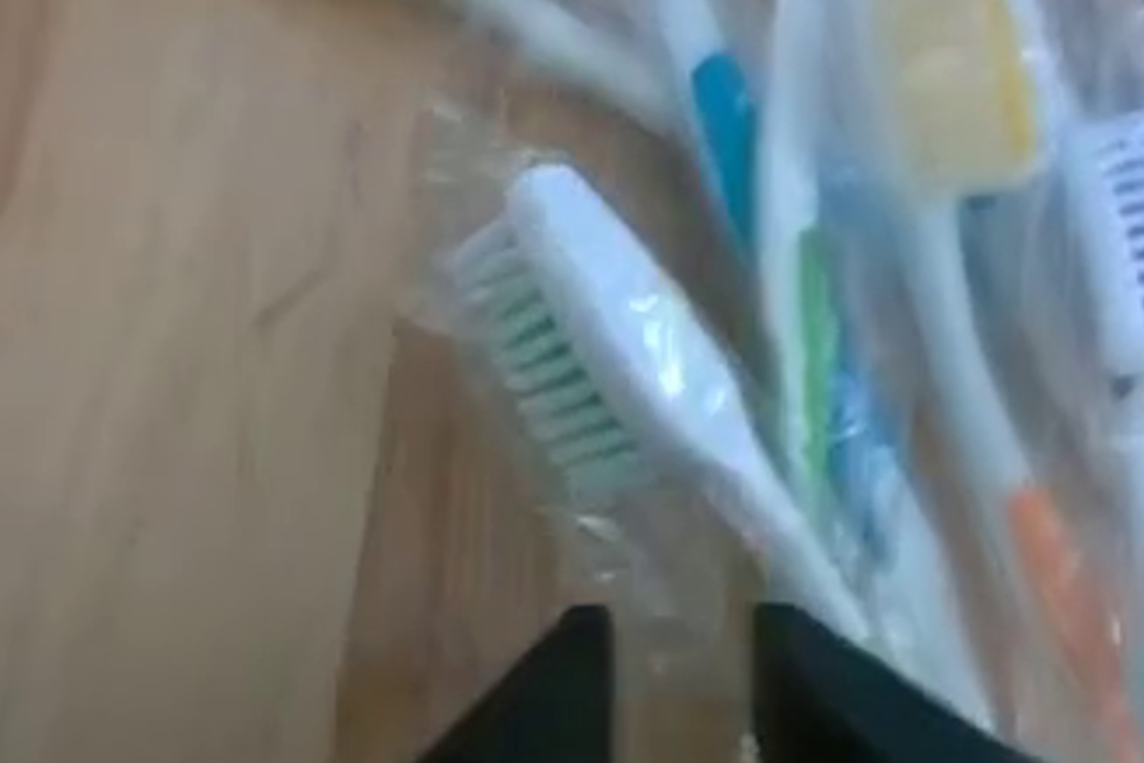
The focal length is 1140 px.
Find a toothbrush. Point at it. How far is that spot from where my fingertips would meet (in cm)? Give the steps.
Where the fingertips would meet: pixel (674, 643), depth: about 11.0 cm
Toothbrush: pixel (596, 341), depth: about 10.4 cm
Forward = object depth - fingertip depth = 10.4 - 11.0 = -0.6 cm
Right of the fingertips: about -0.8 cm
Down from the fingertips: about -2.9 cm
Straight-line distance = sqrt(forward^2 + right^2 + down^2) = sqrt((-0.6)^2 + (-0.8)^2 + (-2.9)^2) = 3.1 cm
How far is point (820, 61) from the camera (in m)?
0.13
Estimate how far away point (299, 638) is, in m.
0.10
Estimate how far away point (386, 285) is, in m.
0.11
